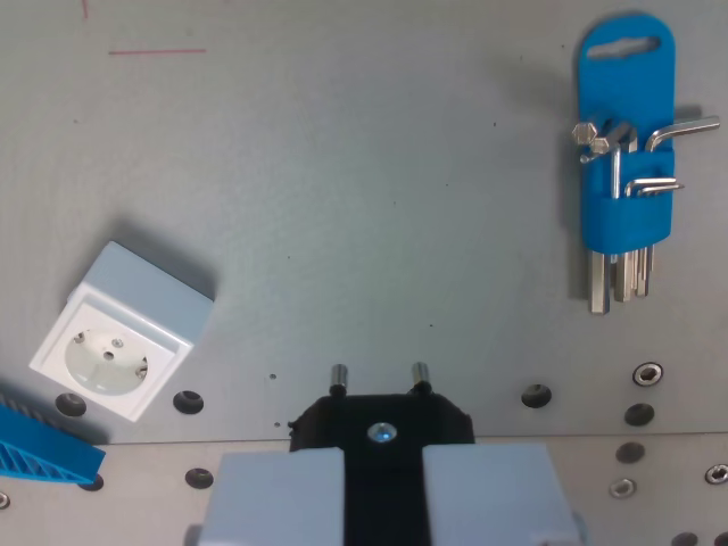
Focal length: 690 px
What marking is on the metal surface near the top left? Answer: Thin red lines
What's the range from the camera to pixel (x=275, y=130), in mm? No need to be exact. Answer: Roughly 343 millimetres.
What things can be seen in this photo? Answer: Hex keys in a holder, a power socket, a plug, gripper fingers, a ribbed blue part, a metal surface with holes and screws
What's the distance to pixel (x=31, y=180) from the camera position, in mm? No need to be exact. Answer: 359 millimetres.
What's the distance to the point seen at (x=364, y=205) from the camera position, in mm? No need to be exact. Answer: About 360 millimetres from the camera.
How far into the scene is pixel (x=263, y=286), counting from the camera, in mm? No need to be exact. Answer: Estimated at 383 millimetres.
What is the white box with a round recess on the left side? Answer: It is an electrical power socket.
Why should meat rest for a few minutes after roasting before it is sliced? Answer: Resting helps the meat keep more of its juices when it is cut.
